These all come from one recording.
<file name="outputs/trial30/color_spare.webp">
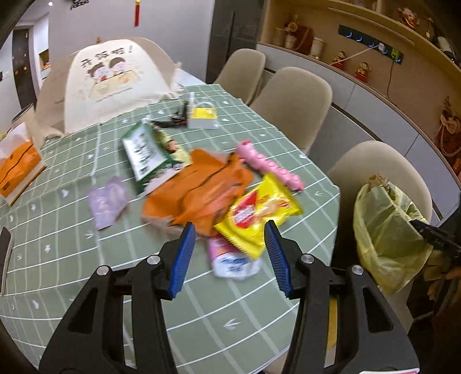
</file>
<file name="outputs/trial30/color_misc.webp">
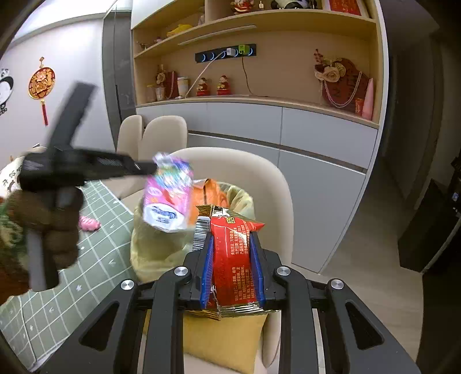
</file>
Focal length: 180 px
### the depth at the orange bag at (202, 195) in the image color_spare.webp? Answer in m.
0.201 m.

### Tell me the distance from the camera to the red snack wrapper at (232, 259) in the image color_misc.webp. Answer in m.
0.101 m.

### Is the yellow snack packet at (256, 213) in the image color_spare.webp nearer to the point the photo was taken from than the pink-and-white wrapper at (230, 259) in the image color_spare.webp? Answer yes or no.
No.

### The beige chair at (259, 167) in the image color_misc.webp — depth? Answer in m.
0.379 m.

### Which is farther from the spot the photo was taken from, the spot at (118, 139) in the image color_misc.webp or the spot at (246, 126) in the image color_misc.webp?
The spot at (118, 139) in the image color_misc.webp.

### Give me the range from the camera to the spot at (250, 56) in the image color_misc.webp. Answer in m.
0.853 m.

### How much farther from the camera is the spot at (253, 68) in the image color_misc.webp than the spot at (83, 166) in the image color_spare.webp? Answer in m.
0.619 m.

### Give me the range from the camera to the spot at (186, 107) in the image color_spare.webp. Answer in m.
0.384 m.

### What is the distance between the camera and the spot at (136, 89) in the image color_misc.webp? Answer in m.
1.163 m.

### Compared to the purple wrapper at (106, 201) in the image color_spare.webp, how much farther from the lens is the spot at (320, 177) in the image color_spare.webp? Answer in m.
0.108 m.

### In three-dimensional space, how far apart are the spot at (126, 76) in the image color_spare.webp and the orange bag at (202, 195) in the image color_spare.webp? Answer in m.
0.475 m.

